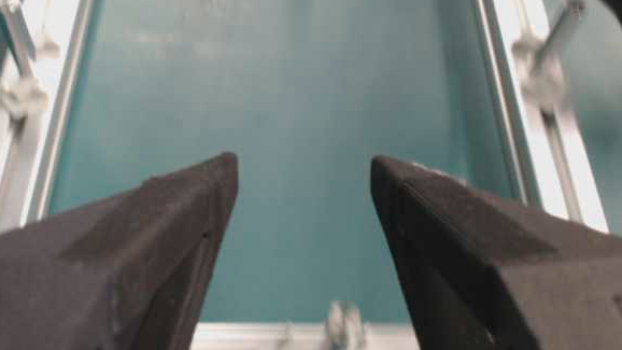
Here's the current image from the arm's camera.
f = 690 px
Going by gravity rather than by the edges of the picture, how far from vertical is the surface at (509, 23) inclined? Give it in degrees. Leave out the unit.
85
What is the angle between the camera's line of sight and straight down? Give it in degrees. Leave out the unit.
33
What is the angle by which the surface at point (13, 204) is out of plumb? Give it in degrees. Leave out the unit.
72
